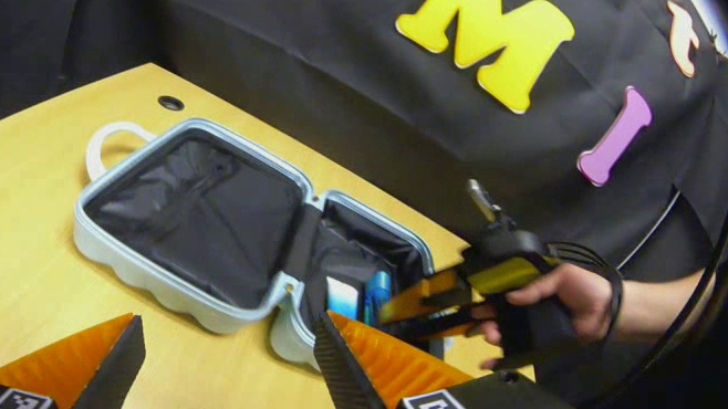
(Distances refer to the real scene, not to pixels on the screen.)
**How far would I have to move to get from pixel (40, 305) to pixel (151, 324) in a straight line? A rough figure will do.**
around 4 inches

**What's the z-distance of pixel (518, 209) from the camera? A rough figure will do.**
around 35 inches

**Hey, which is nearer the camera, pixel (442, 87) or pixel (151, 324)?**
pixel (151, 324)

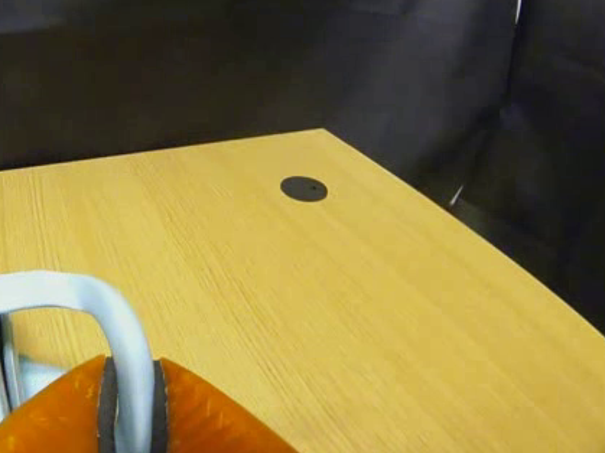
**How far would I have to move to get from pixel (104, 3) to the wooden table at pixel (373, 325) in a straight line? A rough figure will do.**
around 16 inches

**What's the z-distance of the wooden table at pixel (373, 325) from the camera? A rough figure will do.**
around 14 inches

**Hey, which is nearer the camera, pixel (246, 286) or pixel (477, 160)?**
pixel (246, 286)

